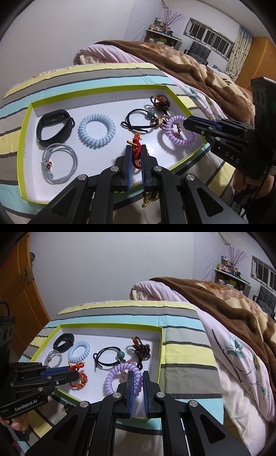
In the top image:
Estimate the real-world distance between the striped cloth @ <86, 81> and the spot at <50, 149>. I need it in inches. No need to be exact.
Around 7 in.
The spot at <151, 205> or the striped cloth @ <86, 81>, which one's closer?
The spot at <151, 205>.
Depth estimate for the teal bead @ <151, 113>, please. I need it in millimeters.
Around 184 mm.
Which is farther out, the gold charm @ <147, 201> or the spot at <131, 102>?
The spot at <131, 102>.
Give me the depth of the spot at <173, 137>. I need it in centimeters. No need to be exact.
Around 16 cm.
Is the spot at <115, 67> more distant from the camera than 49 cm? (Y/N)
N.
